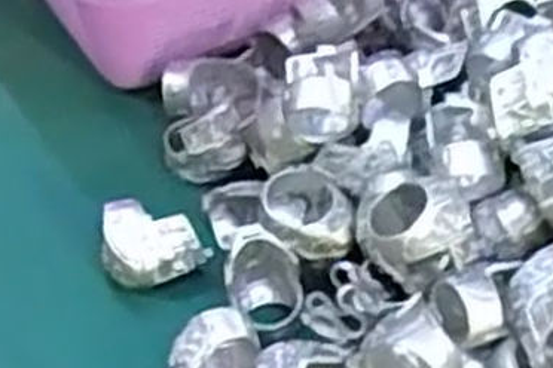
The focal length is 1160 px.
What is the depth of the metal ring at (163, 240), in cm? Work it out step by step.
Edges: (100, 251), (211, 251)
True size ≈ 3.6 cm
Apparent size = 211 - 100 = 111 px
Distance = focal length · true size / apparent size = 1160 · 3.6 / 111 = 37.6 cm
